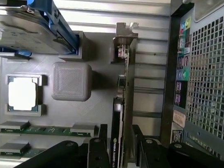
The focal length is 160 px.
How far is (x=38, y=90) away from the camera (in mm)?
251

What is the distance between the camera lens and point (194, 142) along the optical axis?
18.7 centimetres

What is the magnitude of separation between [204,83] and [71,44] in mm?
159

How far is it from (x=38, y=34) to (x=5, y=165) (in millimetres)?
248

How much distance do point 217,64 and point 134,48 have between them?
0.419 ft

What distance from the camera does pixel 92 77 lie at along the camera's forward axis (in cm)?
26.0

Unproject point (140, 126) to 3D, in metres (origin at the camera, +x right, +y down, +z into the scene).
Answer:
(0.048, 0.071, 0.270)

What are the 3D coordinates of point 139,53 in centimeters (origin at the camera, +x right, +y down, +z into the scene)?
(4.5, -5.1, 26.8)

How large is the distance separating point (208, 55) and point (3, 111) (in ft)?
0.99

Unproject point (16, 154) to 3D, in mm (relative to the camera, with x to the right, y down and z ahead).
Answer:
(-146, 107, 239)

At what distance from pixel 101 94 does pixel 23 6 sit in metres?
0.17

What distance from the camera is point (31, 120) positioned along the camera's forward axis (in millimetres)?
261

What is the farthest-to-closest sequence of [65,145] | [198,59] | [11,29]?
[198,59], [11,29], [65,145]

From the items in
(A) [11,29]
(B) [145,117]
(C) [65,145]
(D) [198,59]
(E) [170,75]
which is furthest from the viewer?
(B) [145,117]

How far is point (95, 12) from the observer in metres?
0.27

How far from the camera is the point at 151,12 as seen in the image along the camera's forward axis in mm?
266

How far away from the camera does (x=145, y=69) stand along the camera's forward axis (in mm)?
268

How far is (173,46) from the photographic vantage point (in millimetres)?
247

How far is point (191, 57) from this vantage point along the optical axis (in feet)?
0.68

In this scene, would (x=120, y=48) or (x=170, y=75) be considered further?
(x=170, y=75)

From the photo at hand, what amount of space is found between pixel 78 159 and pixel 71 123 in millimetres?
171

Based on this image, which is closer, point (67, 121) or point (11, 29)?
point (11, 29)

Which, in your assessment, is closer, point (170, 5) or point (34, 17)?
point (34, 17)
